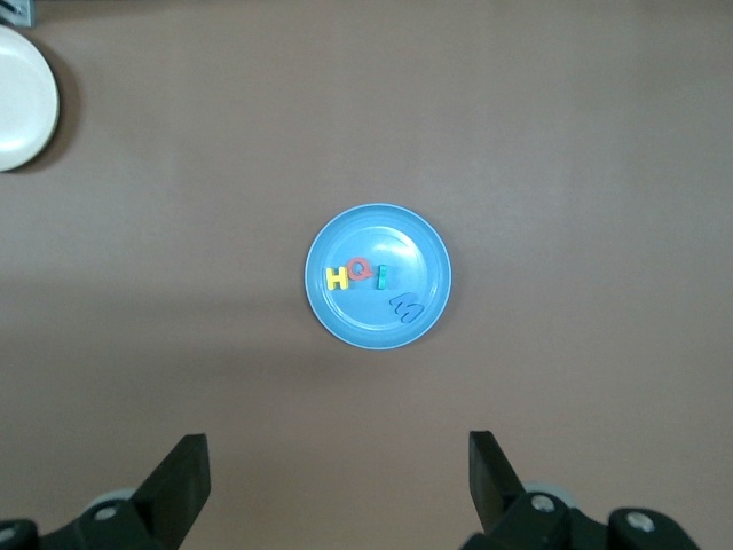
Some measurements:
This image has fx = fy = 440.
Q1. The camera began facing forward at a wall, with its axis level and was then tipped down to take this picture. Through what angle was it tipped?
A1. about 85°

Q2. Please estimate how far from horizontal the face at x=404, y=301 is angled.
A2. about 6°

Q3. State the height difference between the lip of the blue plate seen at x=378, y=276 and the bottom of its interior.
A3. about 18 mm

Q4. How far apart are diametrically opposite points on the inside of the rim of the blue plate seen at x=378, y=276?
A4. about 185 mm

